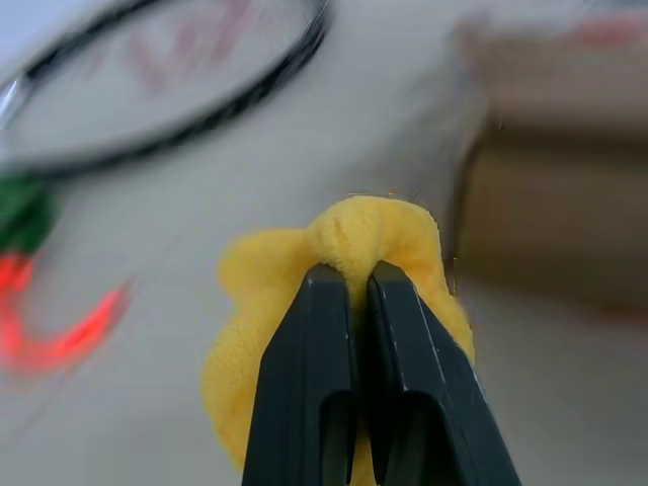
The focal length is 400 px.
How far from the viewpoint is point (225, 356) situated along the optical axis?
96 millimetres

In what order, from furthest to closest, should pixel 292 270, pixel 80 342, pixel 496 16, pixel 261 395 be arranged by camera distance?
pixel 496 16
pixel 80 342
pixel 292 270
pixel 261 395

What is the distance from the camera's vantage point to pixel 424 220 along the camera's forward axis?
11.1 centimetres

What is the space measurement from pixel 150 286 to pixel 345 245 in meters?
0.21

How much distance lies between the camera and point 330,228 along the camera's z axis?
89 millimetres

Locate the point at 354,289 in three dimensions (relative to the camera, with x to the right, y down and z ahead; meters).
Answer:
(0.006, 0.009, 0.080)

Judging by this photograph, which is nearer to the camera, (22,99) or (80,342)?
(80,342)

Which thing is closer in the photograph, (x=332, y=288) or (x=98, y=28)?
(x=332, y=288)

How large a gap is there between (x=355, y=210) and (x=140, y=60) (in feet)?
1.39

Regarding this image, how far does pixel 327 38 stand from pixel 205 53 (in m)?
0.13

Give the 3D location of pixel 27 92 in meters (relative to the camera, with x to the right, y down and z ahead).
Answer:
(-0.326, -0.169, 0.435)

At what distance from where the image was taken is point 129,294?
259 mm

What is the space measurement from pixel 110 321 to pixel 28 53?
14.90 inches

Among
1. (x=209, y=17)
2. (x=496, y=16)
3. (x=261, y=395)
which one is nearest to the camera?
(x=261, y=395)

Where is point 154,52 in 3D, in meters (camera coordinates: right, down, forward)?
(-0.178, -0.205, 0.417)

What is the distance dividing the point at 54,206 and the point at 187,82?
162 mm

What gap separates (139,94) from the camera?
38.3 cm

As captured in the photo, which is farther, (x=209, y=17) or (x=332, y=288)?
(x=209, y=17)

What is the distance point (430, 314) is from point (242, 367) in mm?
47

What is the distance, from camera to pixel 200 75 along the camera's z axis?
374mm

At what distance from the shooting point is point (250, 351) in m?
0.09

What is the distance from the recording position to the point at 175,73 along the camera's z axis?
0.39 metres

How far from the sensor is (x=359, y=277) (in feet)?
0.27
